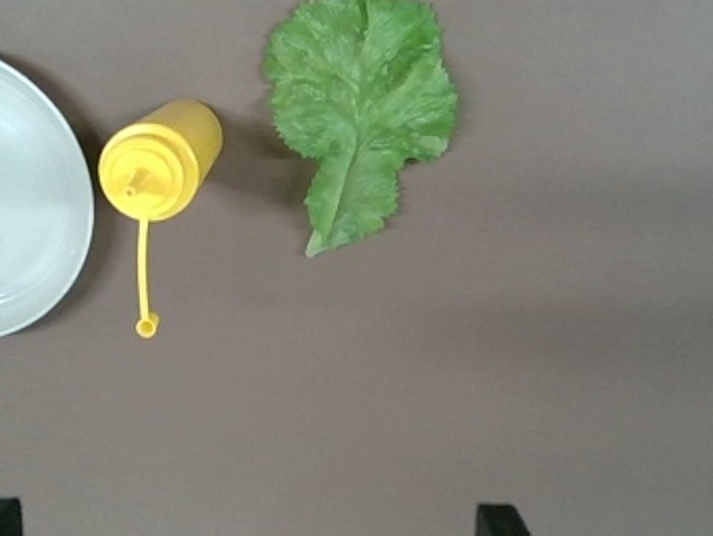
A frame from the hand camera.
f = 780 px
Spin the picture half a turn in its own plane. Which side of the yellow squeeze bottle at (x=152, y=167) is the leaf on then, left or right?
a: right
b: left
b: left
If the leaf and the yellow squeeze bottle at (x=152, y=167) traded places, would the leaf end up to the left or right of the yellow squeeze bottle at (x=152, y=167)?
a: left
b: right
a: left
